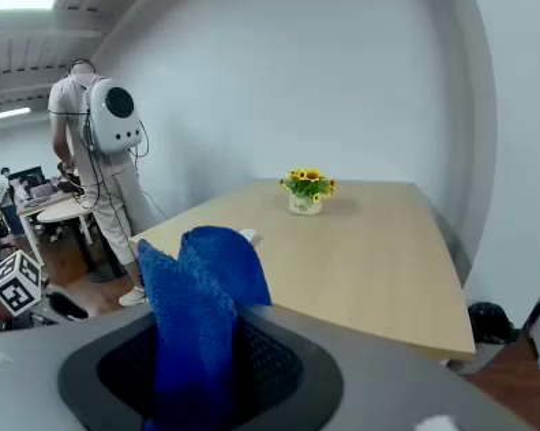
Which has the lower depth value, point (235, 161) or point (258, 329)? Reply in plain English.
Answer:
Between point (235, 161) and point (258, 329), the lens is nearest to point (258, 329).
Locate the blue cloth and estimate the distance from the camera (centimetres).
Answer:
(190, 337), 7.9 centimeters
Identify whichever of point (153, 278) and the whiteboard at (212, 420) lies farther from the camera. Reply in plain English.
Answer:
I don't see a whiteboard.
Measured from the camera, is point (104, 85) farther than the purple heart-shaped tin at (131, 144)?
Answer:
The camera can't see the purple heart-shaped tin from here.
